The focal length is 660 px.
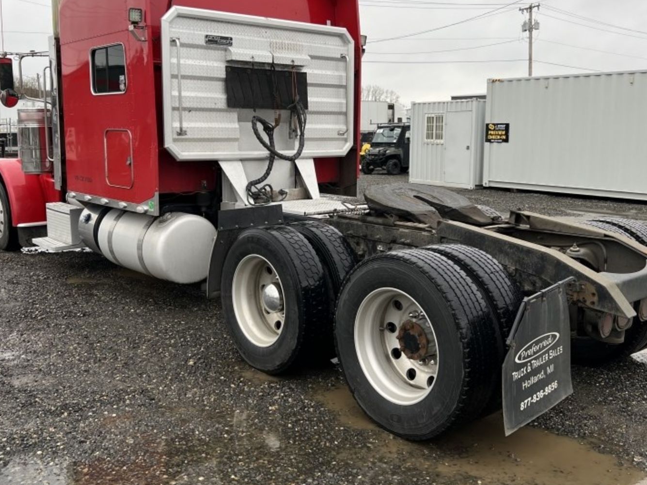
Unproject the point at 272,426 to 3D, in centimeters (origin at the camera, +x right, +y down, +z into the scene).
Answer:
(-28, 103, 379)

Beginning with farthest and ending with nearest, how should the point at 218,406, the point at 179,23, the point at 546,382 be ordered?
the point at 179,23, the point at 218,406, the point at 546,382

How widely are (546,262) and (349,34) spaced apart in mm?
3981

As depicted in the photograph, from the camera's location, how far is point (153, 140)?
557cm

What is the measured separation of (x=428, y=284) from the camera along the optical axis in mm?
3302

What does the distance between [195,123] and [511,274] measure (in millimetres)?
3168

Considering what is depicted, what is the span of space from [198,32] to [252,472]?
149 inches

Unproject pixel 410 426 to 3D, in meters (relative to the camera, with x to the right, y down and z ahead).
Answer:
(0.45, 0.95, 3.50)

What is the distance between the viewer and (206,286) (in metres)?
5.41

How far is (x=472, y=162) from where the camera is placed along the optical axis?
1886cm

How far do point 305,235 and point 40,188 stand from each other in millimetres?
5033

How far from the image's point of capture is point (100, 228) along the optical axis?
6629 millimetres

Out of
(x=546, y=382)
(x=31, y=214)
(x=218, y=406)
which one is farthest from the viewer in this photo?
(x=31, y=214)

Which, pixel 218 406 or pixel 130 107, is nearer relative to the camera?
pixel 218 406

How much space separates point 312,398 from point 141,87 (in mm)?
3055

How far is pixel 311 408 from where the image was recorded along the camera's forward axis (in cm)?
404

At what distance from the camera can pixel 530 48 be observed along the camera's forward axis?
165 feet

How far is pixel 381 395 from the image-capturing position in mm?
3685

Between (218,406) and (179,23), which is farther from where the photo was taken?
(179,23)

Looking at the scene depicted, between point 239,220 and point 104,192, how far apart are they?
2.12 meters

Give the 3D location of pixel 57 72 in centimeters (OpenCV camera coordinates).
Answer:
(-288, -184, 713)

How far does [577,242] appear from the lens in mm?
4293

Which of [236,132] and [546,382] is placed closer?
[546,382]
